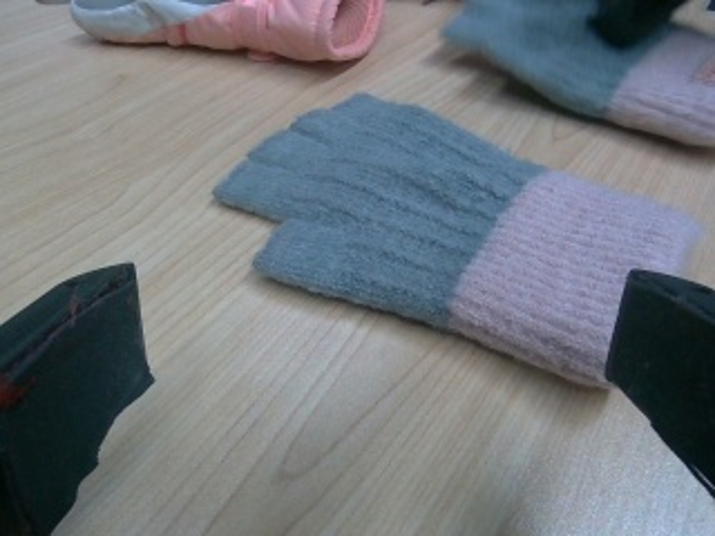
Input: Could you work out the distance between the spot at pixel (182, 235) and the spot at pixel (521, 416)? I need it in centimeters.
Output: 13.0
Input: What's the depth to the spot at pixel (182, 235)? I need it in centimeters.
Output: 17.9
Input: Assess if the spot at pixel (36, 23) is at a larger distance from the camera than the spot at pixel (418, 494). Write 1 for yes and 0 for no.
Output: 1
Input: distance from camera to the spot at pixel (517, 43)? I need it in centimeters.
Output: 25.5
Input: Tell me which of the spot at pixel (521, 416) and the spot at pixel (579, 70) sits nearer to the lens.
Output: spot at pixel (521, 416)
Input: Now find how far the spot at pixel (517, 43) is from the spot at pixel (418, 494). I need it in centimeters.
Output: 23.0
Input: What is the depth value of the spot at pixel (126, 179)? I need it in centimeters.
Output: 20.3
